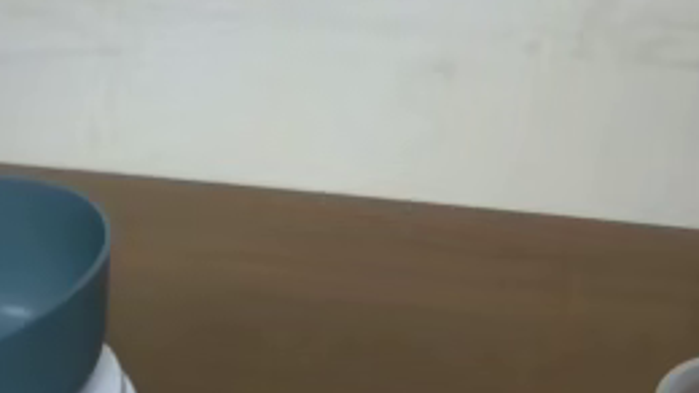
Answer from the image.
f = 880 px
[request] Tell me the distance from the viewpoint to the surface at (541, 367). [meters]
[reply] Approximately 0.439 meters.
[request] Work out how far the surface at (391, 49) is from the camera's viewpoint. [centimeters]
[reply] Estimated at 60.3 centimeters.
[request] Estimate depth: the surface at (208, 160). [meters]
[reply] It's 0.667 meters away.
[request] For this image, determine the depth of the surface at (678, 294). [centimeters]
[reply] Roughly 51.0 centimeters from the viewpoint.
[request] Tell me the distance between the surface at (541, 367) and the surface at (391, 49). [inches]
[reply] That's roughly 10.1 inches.
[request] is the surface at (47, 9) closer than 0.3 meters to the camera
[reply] No
